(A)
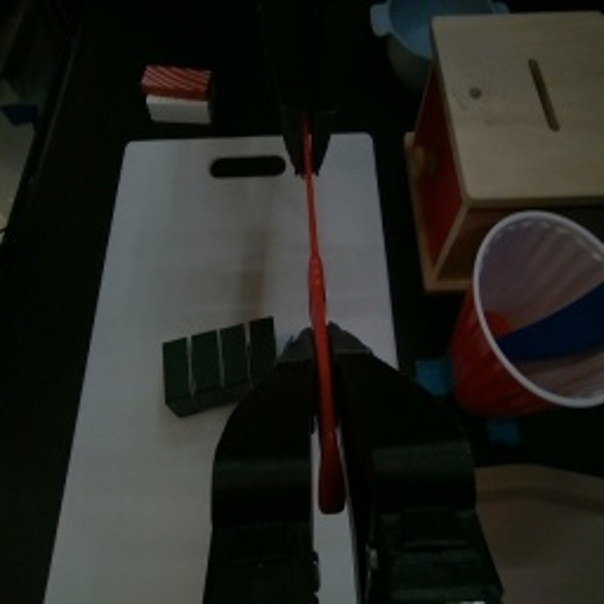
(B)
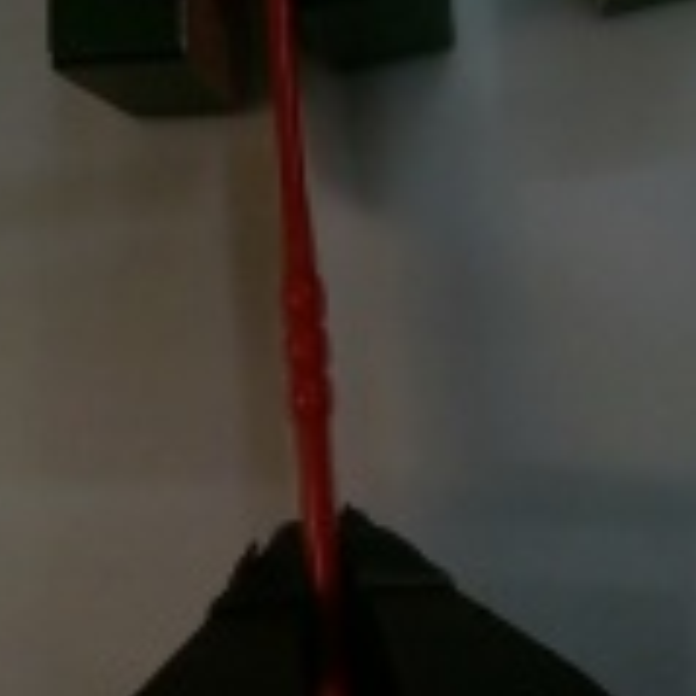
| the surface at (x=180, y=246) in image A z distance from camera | 374 millimetres |
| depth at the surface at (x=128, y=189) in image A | 399 millimetres |
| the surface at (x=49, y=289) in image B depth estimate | 178 millimetres |
